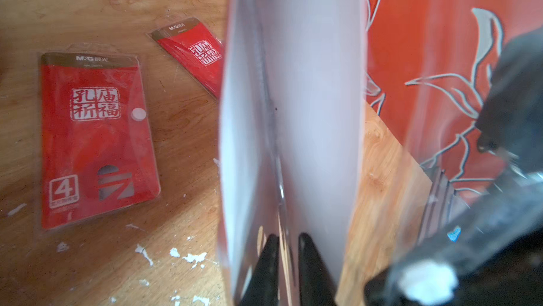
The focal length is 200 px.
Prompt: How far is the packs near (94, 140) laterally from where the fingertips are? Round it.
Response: left 7 inches

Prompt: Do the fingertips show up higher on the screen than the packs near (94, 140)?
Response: no

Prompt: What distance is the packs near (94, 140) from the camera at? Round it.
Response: 7 inches

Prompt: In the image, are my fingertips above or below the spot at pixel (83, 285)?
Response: above

